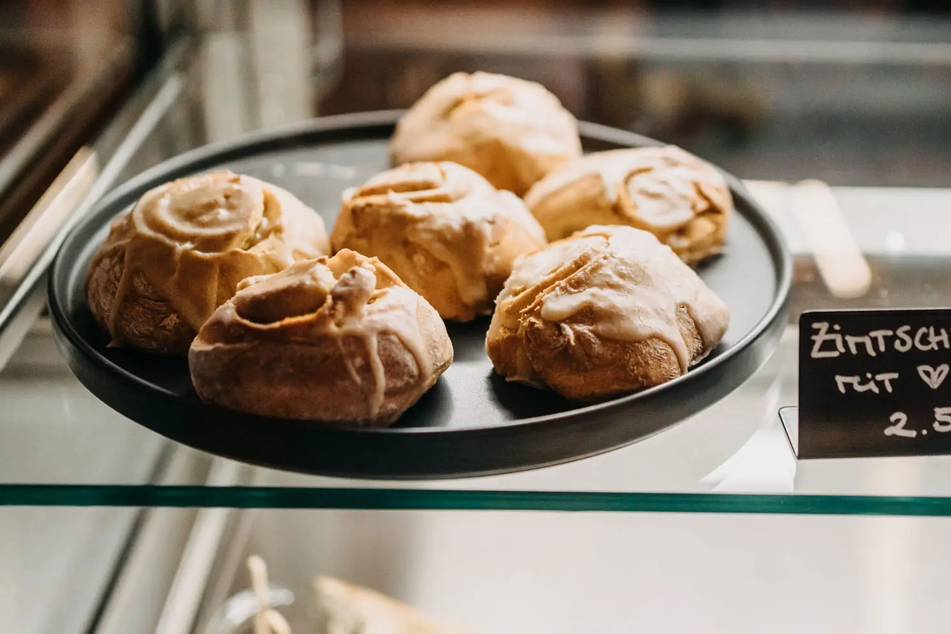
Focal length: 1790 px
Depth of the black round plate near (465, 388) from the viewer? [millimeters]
approx. 667 mm
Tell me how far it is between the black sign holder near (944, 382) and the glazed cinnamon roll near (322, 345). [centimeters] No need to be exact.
approx. 22 cm
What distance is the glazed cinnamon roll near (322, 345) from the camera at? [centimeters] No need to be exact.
approx. 63 cm
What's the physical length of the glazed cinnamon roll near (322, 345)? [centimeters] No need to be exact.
approx. 9 cm
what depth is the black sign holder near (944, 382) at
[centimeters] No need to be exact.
approx. 65 cm
